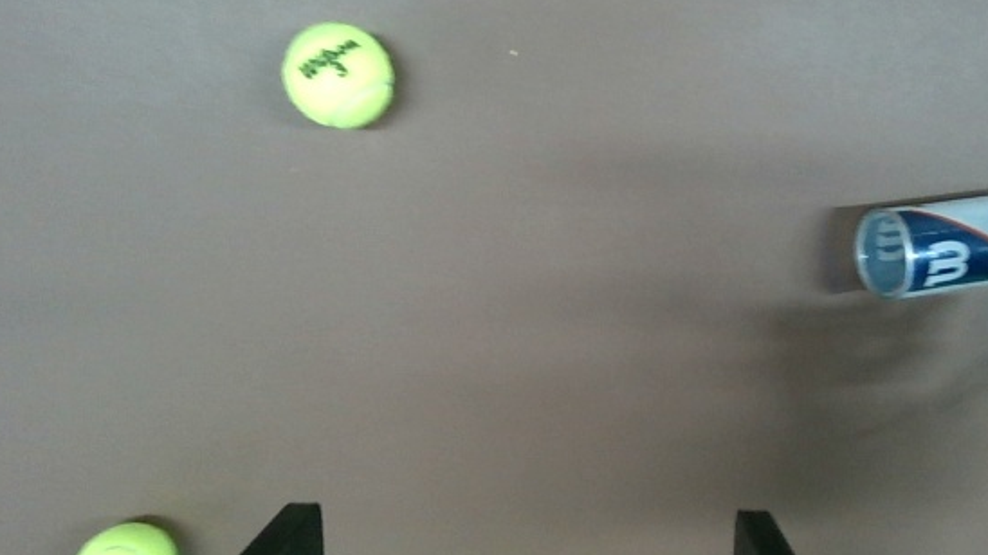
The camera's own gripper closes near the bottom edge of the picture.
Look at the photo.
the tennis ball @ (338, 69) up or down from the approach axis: up
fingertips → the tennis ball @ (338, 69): 37.2 centimeters
